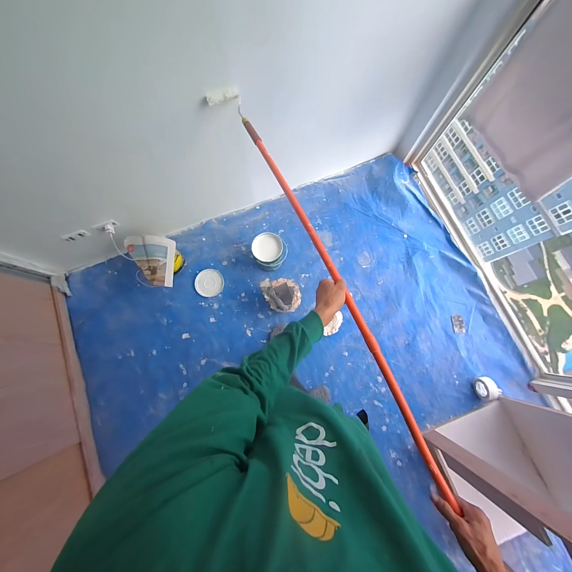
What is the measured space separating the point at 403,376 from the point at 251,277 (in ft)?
3.39

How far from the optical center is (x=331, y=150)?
1602 millimetres

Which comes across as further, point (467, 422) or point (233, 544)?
point (467, 422)

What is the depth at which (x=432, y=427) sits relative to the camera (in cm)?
130.7

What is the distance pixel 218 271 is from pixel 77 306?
820mm

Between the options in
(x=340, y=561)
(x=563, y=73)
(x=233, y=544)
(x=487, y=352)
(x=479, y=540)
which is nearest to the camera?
(x=233, y=544)

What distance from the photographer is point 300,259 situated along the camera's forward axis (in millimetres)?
1500

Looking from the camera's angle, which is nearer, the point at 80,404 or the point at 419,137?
the point at 80,404

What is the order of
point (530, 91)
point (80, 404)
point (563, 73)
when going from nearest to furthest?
point (563, 73) → point (530, 91) → point (80, 404)

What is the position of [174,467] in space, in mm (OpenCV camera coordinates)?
(-82, 133, 180)

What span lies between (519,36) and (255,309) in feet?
5.20

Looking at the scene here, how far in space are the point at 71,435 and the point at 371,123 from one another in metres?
2.28

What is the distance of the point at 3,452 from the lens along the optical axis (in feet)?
2.93

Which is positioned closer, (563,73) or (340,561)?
(340,561)

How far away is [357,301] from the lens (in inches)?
57.21

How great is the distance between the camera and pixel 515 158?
41.56 inches

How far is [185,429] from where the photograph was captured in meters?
0.26

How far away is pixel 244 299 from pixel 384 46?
148.5 centimetres

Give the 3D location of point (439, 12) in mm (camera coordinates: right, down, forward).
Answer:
(647, -1151, 1035)

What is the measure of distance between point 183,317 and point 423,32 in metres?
1.84

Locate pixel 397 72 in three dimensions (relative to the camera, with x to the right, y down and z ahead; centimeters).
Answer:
(57.5, -110.2, 126.9)

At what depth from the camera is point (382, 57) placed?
1254 mm

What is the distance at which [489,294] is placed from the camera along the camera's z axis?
141.9cm
